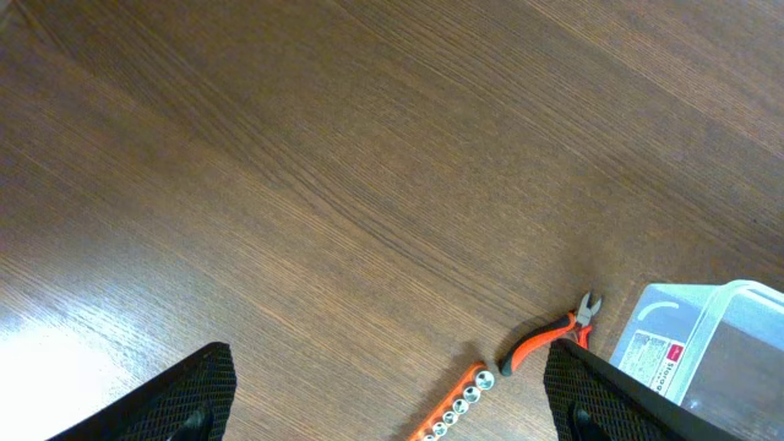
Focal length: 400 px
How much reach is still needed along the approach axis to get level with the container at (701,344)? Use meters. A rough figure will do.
about 0.13 m
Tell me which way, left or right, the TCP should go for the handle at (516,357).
right
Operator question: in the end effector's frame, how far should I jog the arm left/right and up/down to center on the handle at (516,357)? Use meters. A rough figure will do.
0.11 m right, 0.19 m down
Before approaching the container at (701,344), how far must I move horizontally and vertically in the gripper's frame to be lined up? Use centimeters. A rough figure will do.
21 cm right, 12 cm down
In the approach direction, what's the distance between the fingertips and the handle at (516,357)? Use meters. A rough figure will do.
about 0.19 m
